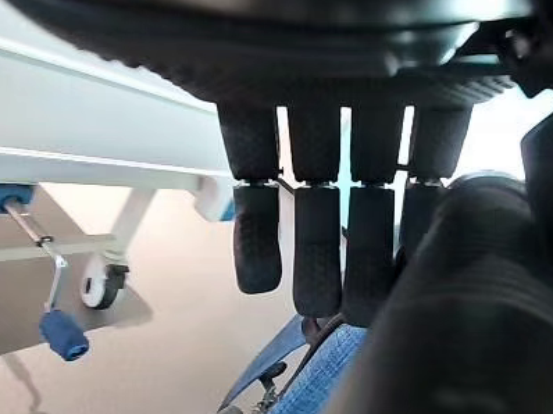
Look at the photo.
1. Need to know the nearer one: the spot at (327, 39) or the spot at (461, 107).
spot at (327, 39)
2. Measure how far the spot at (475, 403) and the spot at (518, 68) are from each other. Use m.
0.05
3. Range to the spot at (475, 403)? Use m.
0.04
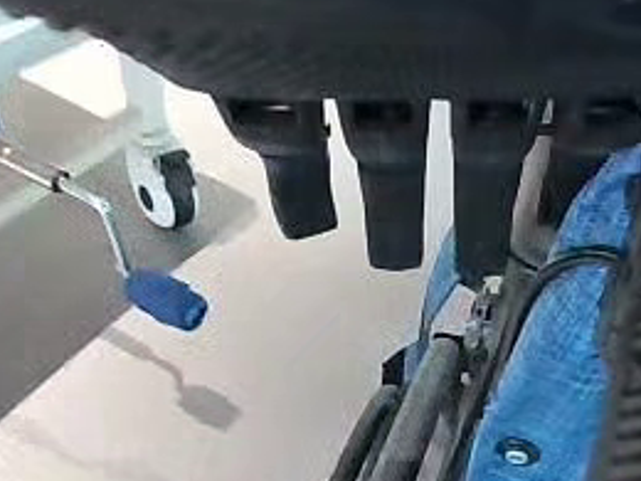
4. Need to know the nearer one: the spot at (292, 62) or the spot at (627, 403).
spot at (627, 403)
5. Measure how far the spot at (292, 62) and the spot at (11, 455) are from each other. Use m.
0.76
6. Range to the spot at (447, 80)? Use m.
0.08
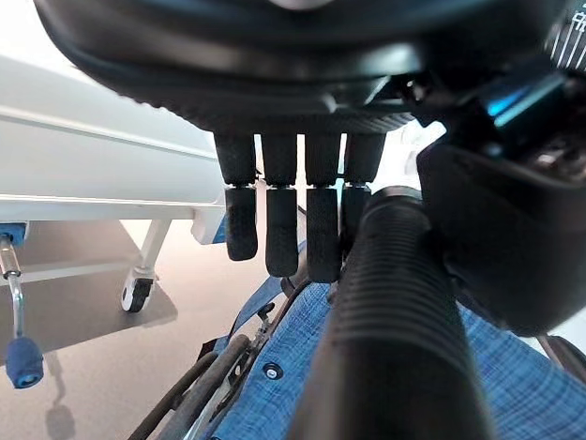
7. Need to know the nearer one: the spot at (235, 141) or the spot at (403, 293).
spot at (403, 293)
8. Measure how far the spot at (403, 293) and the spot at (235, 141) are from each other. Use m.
0.08
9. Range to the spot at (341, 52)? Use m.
0.05
